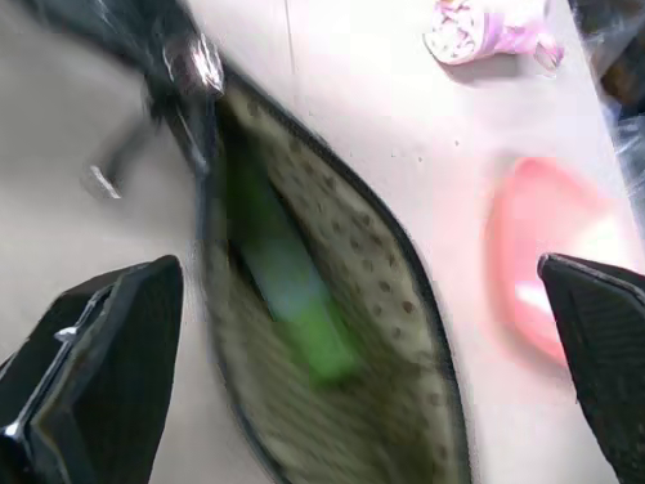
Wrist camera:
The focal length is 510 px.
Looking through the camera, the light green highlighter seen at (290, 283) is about 223 mm away.
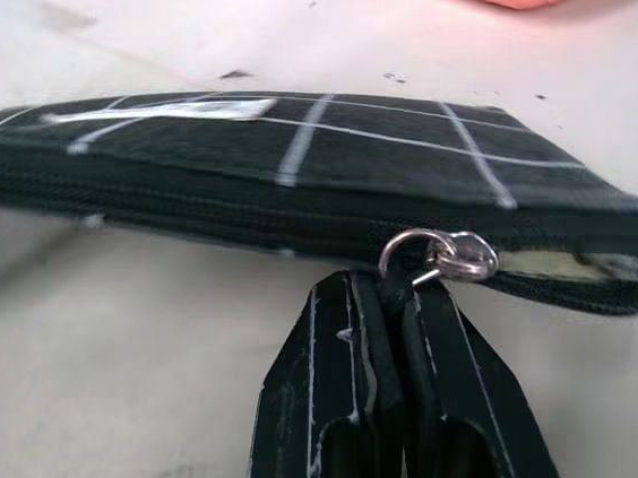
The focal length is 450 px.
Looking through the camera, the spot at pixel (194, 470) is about 110 mm away.
